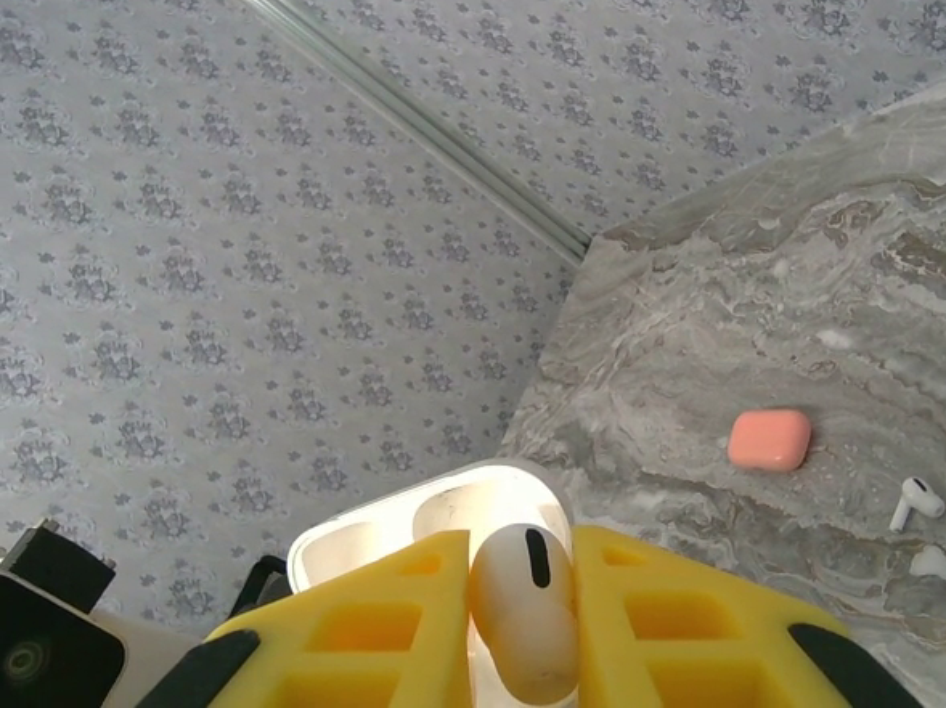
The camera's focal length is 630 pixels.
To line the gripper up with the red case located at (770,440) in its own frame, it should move 176 millimeters to the right and 186 millimeters down.
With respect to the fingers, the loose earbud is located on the right.
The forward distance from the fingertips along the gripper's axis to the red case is 287 millimeters.
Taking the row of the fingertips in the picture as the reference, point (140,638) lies below it.
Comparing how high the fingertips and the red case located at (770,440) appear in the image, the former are lower.
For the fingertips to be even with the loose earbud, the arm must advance 196 millimeters.
